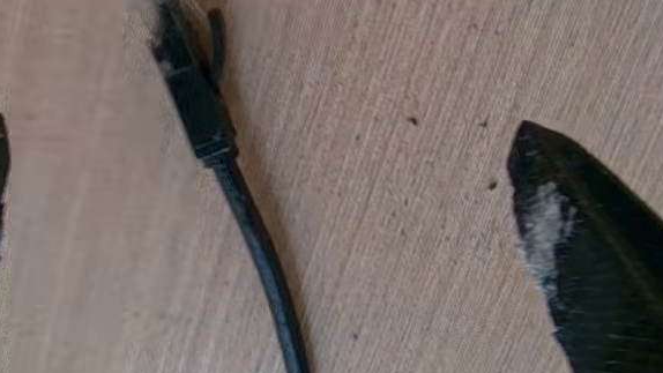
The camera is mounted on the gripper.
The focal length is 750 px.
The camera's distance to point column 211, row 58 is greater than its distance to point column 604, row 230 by 2.3 inches.
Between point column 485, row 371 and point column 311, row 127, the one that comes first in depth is point column 311, row 127.
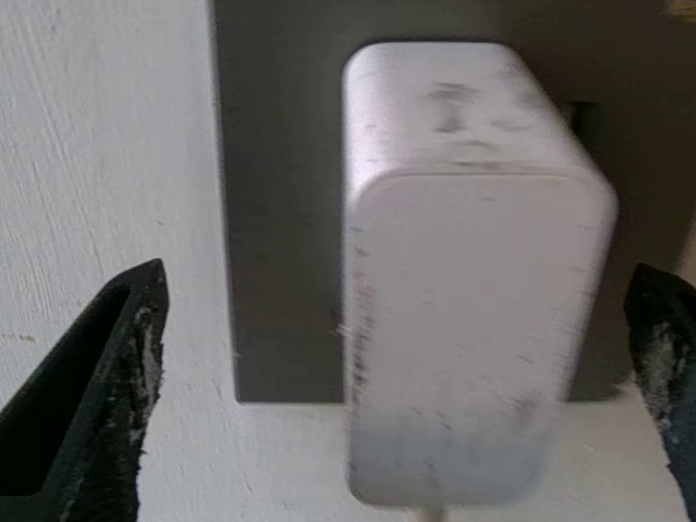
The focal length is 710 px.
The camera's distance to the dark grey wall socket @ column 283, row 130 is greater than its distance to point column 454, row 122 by 1.3 inches.
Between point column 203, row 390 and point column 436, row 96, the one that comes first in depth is point column 436, row 96.
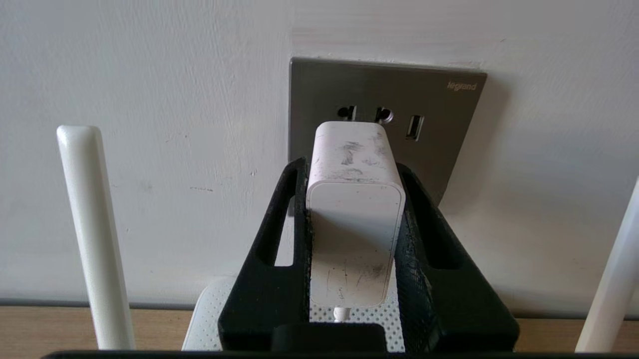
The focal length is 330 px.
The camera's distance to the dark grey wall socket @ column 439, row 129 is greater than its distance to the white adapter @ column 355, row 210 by 2.4 inches.
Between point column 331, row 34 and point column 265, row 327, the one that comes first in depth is point column 265, row 327.
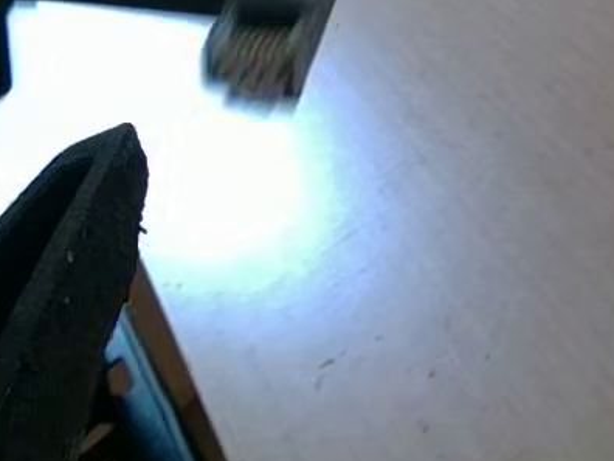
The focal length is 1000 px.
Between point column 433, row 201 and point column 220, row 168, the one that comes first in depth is point column 433, row 201.
